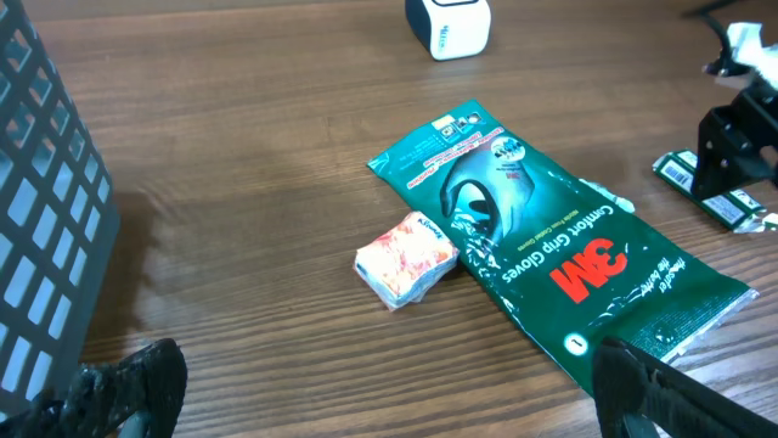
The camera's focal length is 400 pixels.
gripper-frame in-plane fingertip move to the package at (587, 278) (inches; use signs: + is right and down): 6.4, 4.4
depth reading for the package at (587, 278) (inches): 12.6
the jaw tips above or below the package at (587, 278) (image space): below
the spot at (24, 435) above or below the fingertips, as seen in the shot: below
